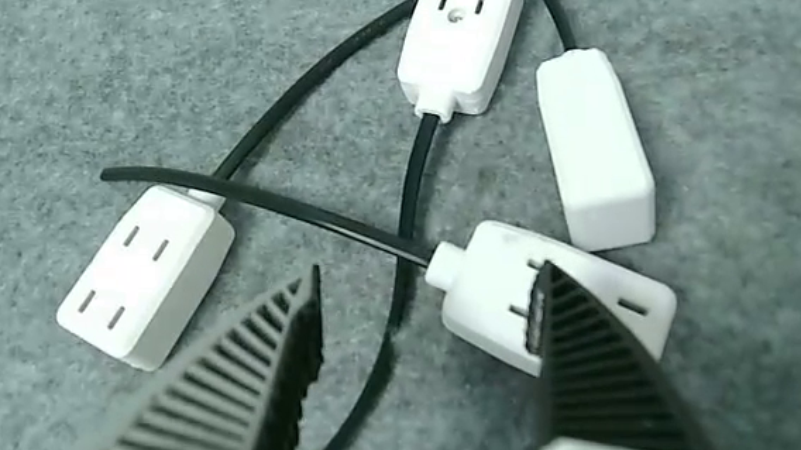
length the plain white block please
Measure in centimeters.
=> About 5.4 centimetres.
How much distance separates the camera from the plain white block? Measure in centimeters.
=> About 15.7 centimetres.
